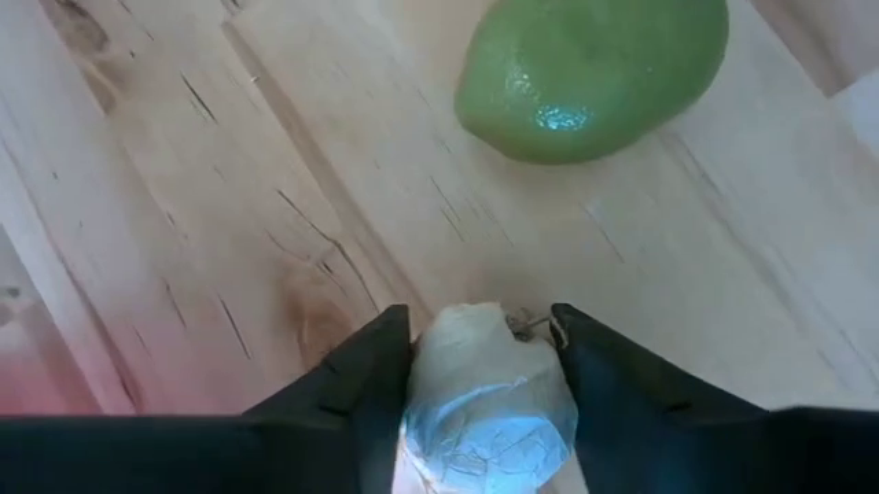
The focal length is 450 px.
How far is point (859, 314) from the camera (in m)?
0.115
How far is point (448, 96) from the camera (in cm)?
12.8
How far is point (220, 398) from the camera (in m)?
0.125
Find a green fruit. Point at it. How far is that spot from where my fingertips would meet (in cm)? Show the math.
Where the fingertips would meet: pixel (483, 328), depth ≈ 11.0 cm
Green fruit: pixel (587, 69), depth ≈ 8.5 cm
Ahead = object depth − fingertip depth = 8.5 − 11.0 = -2.5 cm
Right of the fingertips ≈ 1.8 cm
Down from the fingertips ≈ -5.4 cm
Total distance = √(ahead² + right² + down²) = √((-2.5)² + 1.8² + (-5.4)²) = 6.2 cm
